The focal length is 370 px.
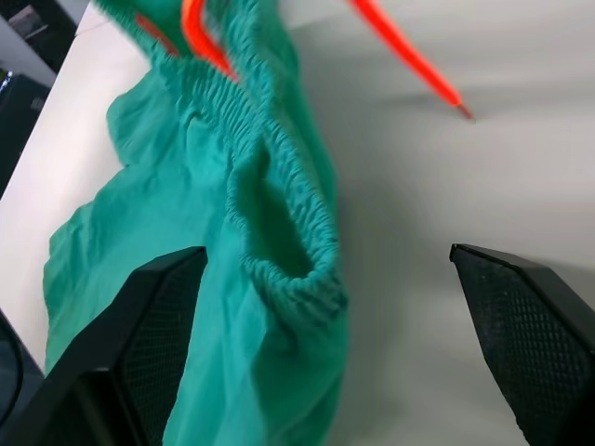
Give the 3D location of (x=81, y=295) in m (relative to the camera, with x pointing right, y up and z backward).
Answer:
(-0.152, -0.052, -0.261)

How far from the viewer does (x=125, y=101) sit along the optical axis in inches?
11.88

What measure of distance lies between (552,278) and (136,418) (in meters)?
0.082

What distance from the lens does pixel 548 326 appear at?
0.065 metres

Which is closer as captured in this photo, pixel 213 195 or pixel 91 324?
pixel 91 324

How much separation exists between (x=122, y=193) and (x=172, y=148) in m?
0.054

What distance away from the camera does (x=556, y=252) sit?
0.113m

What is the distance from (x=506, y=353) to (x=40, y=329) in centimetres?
33.5

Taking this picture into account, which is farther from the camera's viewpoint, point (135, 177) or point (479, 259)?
point (135, 177)

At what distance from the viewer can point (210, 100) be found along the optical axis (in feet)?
0.688

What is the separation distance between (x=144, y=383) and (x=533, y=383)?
72mm

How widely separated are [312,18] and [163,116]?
125 millimetres

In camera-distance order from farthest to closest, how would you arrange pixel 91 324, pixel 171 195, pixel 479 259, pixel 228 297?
1. pixel 171 195
2. pixel 228 297
3. pixel 479 259
4. pixel 91 324

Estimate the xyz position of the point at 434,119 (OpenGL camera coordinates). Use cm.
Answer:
(5.7, 4.2, -14.8)

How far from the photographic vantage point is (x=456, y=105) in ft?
0.474

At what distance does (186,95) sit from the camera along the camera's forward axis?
0.718ft

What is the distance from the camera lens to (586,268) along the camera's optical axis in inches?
4.25

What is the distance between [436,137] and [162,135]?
0.187m

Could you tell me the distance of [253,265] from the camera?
9.5 cm

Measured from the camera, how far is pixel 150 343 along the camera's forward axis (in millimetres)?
67

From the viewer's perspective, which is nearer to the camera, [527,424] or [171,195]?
[527,424]

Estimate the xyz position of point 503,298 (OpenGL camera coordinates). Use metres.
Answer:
(0.046, -0.016, -0.079)

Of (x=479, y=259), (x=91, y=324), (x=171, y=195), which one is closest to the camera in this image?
(x=91, y=324)
